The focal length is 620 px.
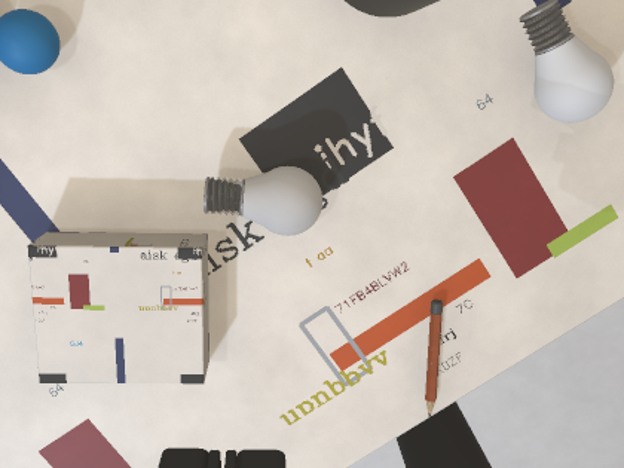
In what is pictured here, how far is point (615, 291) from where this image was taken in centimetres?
47.7

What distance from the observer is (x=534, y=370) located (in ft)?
4.67

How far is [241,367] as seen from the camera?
476 mm

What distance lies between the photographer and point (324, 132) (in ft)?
1.43

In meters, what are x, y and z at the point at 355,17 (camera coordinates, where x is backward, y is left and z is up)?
(-0.416, -0.029, 0.145)

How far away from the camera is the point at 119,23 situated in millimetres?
408

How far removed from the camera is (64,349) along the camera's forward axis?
1.392 ft

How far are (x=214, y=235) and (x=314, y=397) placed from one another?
5.89 inches

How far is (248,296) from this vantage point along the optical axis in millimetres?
462

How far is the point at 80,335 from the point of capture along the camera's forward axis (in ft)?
1.39

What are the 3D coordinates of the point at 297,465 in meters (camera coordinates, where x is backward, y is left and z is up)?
(-0.500, 0.011, -0.186)
